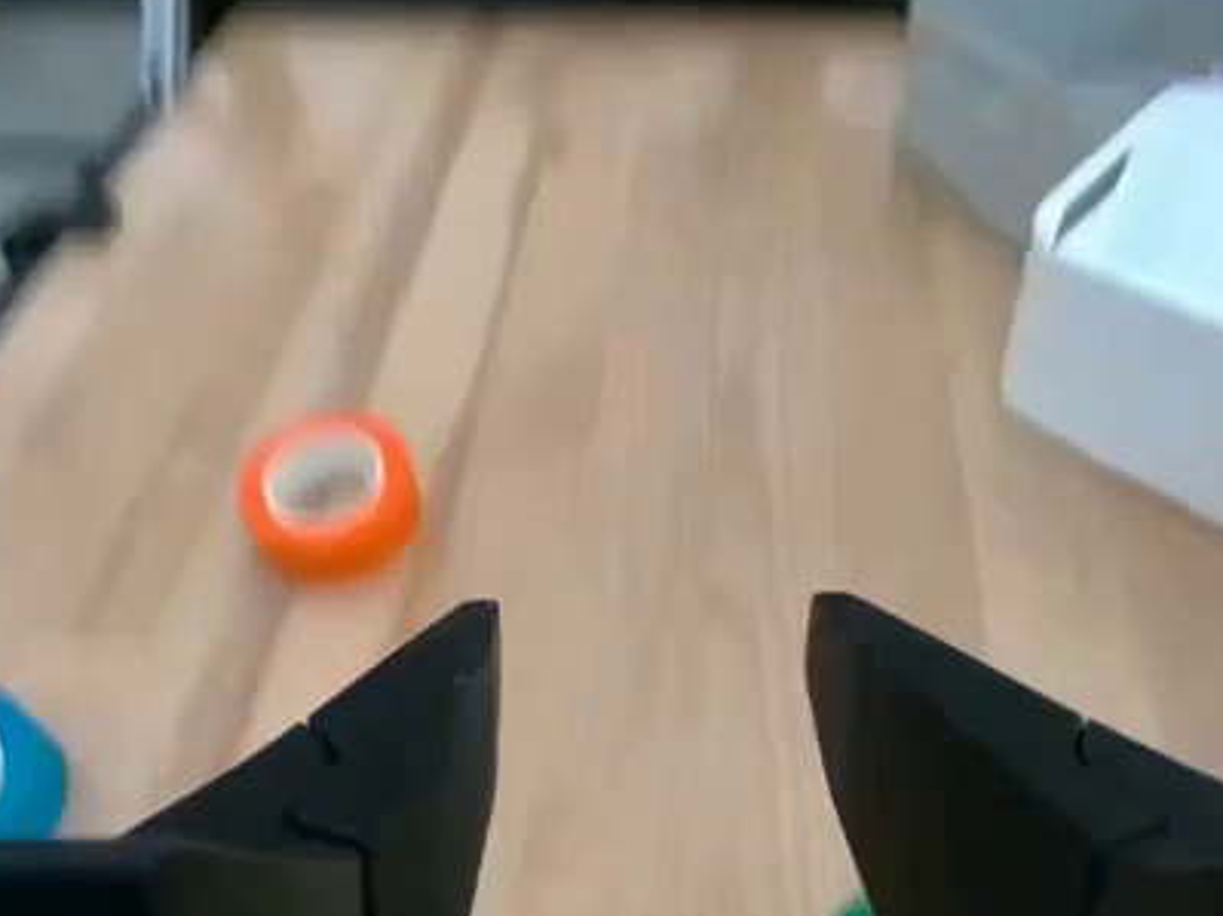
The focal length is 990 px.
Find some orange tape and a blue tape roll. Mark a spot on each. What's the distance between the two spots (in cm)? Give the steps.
Orange tape: pixel (329, 503), depth ≈ 36.6 cm
Blue tape roll: pixel (32, 764), depth ≈ 29.2 cm
Gap in the image plane ≈ 10.4 cm
Depth gap = 36.6 − 29.2 = 7.4 cm
Total distance = √(gap in the image plane² + depth gap²) = √(10.4² + 7.4²) = 12.8 cm
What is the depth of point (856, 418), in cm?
38.8
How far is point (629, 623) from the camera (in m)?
0.335
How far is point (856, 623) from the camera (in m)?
0.096
